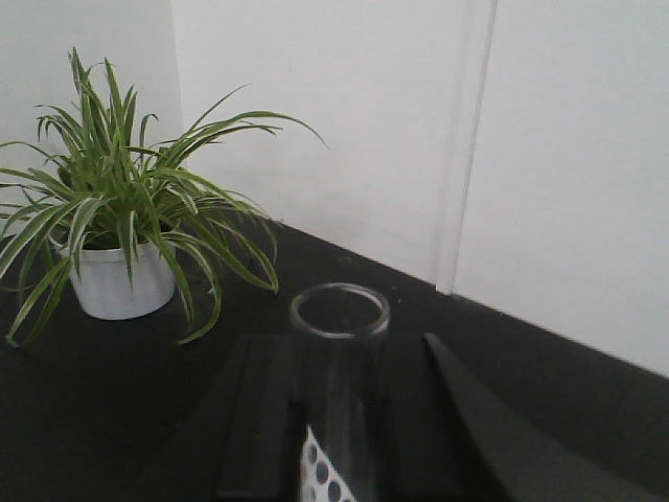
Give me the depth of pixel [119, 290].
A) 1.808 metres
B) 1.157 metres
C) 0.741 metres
C
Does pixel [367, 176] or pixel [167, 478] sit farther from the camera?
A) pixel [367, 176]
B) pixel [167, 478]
A
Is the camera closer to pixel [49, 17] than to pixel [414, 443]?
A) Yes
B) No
B
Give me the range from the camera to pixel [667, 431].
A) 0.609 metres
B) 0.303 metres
A
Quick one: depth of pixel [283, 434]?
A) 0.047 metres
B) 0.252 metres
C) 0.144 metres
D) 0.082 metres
D
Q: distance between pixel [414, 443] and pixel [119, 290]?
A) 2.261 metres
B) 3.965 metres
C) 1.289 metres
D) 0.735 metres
D
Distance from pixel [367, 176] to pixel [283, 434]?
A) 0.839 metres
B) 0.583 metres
A
